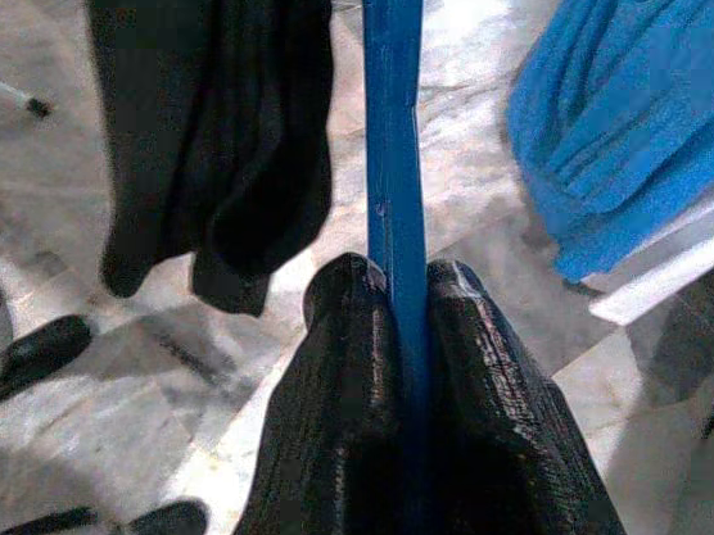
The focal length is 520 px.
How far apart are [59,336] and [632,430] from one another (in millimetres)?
956

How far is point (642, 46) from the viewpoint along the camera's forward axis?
25.76 inches

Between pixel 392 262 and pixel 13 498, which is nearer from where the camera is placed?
pixel 392 262

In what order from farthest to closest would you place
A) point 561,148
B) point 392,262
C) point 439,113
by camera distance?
point 439,113 > point 561,148 > point 392,262

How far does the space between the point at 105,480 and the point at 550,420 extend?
801mm

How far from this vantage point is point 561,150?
779 millimetres

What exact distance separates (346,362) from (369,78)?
0.190 ft

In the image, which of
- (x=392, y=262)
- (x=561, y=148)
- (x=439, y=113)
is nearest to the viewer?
(x=392, y=262)

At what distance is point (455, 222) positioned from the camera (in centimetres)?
99.4

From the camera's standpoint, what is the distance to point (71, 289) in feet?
2.68

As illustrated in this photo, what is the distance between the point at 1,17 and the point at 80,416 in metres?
0.80

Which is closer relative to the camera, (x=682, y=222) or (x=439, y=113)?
(x=682, y=222)

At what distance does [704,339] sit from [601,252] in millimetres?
412

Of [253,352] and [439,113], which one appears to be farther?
[439,113]

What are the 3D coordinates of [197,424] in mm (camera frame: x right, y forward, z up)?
(-237, 768, -233)

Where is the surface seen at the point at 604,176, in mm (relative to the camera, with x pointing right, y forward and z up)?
(349, 719, 129)

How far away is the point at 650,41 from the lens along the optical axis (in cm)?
64.4

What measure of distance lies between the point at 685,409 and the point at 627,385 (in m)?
0.12

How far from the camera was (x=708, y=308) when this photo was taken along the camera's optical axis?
1.01 m

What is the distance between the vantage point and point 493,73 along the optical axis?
115.7cm

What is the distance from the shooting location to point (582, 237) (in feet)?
2.60

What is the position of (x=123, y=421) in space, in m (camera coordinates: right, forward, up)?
(-0.338, 0.749, -0.224)

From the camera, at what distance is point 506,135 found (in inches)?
43.16
